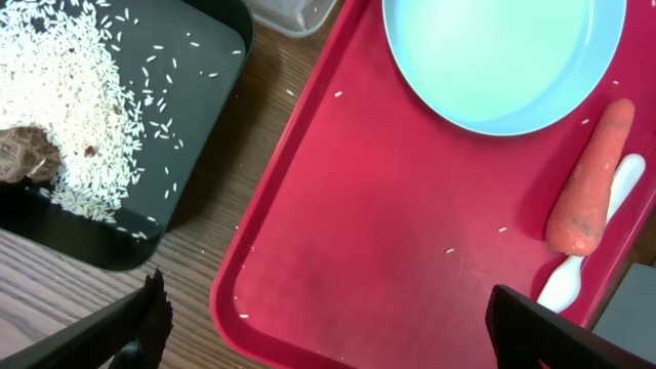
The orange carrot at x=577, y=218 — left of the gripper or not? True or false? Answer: False.
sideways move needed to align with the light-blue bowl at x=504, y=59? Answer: The lateral move that lines the hand up with the light-blue bowl at x=504, y=59 is 0.138 m right.
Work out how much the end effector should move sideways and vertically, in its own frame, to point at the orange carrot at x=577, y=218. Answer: To center the orange carrot at x=577, y=218 on the tool axis, the gripper moves 0.190 m right and 0.061 m down.
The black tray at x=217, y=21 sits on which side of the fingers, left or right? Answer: With the gripper as reference, the black tray at x=217, y=21 sits to the left.
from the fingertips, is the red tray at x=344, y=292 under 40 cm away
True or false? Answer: True.
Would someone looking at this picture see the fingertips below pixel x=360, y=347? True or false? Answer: False.
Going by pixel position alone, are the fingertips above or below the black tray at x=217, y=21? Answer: In the image, the fingertips are below the black tray at x=217, y=21.
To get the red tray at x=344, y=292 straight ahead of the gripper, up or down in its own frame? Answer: For pointing at the red tray at x=344, y=292, the required vertical shift in the tool frame is down.
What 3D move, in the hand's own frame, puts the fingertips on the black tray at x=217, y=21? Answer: In the gripper frame, the offset from the fingertips to the black tray at x=217, y=21 is 0.076 m left, 0.074 m up and 0.185 m forward.
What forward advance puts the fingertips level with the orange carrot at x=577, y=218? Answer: Along where the gripper points, the separation between its tips and the orange carrot at x=577, y=218 is 0.144 m.
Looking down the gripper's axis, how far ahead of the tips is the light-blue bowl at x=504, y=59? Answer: To be level with the light-blue bowl at x=504, y=59, the gripper must still advance 0.204 m.
